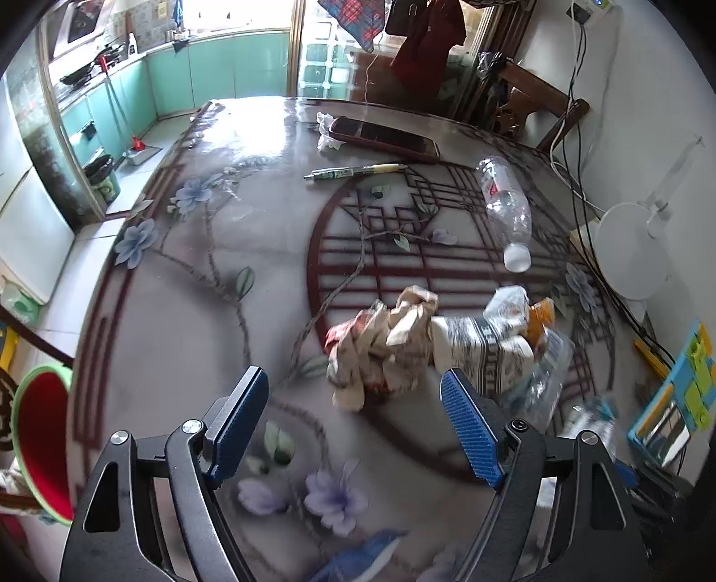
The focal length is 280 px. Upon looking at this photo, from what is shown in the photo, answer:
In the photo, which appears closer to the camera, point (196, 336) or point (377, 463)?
point (377, 463)

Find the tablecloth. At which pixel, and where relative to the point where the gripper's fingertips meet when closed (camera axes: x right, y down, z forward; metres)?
[178,313], offset (-0.149, -0.018, 0.070)

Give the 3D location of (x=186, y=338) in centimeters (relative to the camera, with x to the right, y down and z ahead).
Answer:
(-13.5, 3.6, 19.2)

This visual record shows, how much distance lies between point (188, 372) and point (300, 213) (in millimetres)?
187

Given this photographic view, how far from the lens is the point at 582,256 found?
0.34 metres

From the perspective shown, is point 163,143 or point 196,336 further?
point 163,143

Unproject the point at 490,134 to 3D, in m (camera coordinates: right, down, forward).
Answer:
(0.323, -0.375, 0.508)

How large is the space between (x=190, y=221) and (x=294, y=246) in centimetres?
12.4

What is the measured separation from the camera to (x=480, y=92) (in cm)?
71.5

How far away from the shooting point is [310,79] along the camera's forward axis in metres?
0.80

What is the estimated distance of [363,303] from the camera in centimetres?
23.3

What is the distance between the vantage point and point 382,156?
0.35 m

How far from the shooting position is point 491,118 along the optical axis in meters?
0.72

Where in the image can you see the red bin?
(38, 440)

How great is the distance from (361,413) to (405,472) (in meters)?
0.06

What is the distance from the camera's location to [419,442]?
18.0 cm

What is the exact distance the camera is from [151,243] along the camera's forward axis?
0.23 metres

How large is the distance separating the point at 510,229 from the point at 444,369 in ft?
0.64
